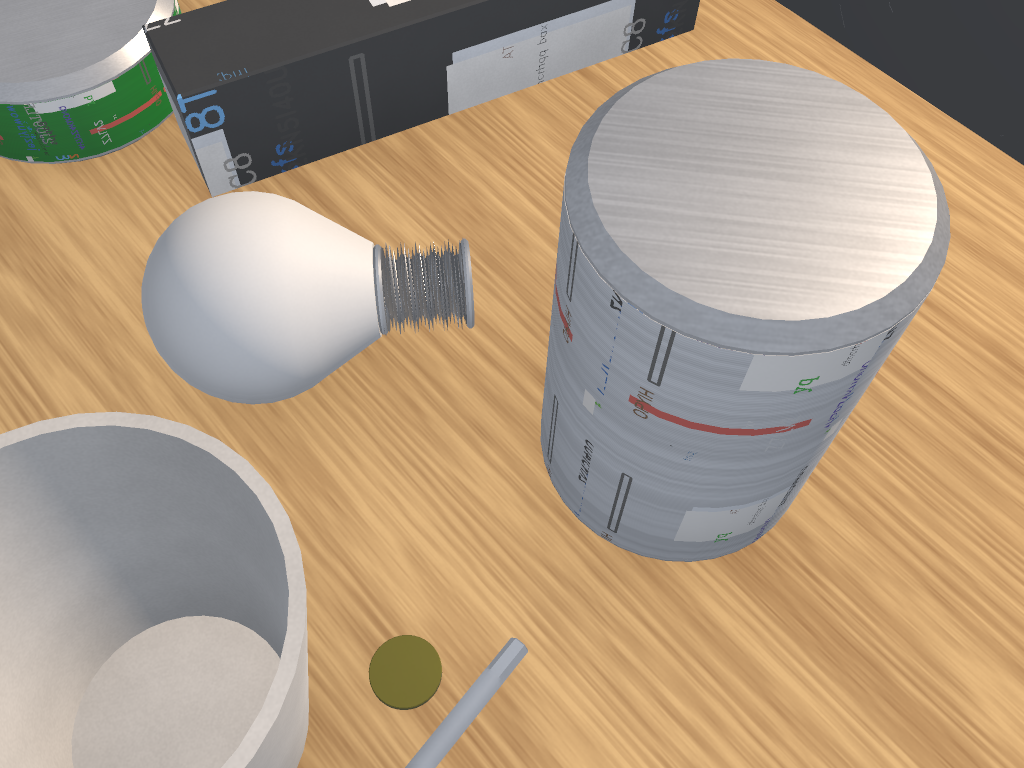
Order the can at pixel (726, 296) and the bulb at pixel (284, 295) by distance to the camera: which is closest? the can
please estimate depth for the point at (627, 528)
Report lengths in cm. approx. 24.6 cm
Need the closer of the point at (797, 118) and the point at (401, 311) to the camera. the point at (797, 118)
